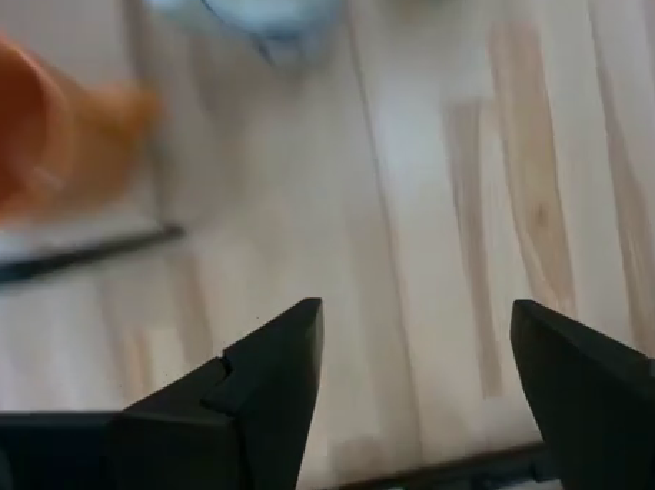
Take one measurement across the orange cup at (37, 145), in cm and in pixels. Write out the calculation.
Physical size ≈ 6.9 cm
Edges: (37, 57), (37, 219)
Apparent size = 219 − 57 = 162 px
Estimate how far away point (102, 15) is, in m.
0.28
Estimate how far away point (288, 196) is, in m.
0.35
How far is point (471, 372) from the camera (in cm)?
36.8
